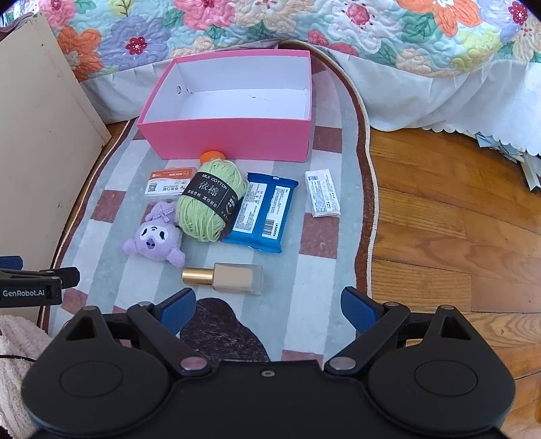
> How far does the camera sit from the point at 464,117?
0.398 m
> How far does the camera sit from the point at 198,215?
0.322 m
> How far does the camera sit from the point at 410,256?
0.355 m
